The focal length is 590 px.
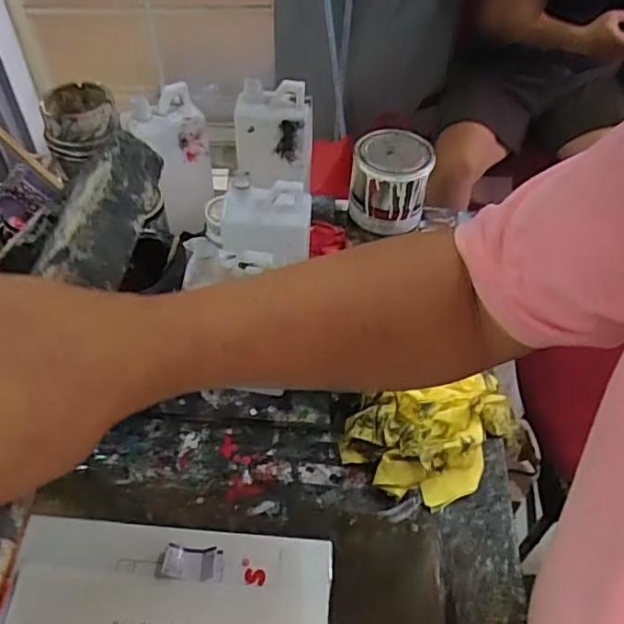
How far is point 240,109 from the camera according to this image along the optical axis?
743 millimetres

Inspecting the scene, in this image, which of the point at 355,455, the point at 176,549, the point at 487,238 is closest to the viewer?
the point at 487,238

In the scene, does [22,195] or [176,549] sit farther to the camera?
[22,195]

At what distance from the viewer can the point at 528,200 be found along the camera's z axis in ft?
1.136

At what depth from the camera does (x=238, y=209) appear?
2.009 feet

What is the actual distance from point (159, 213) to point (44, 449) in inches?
19.94

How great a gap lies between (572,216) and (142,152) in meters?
0.269

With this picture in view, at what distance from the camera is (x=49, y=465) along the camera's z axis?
22.8cm

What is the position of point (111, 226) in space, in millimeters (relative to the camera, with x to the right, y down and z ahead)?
(-117, -50, 340)

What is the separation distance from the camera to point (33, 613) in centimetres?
55.5

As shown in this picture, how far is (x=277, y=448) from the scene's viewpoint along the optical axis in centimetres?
67.4

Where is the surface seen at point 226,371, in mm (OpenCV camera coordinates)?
(-41, 28, 280)

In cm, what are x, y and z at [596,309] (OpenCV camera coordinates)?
(14.9, -0.2, 31.0)

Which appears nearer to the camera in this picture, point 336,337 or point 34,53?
point 336,337

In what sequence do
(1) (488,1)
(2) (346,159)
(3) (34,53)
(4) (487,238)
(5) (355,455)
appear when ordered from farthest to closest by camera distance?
1. (3) (34,53)
2. (2) (346,159)
3. (1) (488,1)
4. (5) (355,455)
5. (4) (487,238)

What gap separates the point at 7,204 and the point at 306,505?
0.484 metres

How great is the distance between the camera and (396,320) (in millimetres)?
330

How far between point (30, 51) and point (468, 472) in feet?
8.032

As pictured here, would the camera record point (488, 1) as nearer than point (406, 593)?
No

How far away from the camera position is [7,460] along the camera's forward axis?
0.217 m

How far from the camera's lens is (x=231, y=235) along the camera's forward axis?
1.998 feet

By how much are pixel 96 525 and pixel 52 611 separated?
8.5 centimetres

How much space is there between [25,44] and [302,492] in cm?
245.9
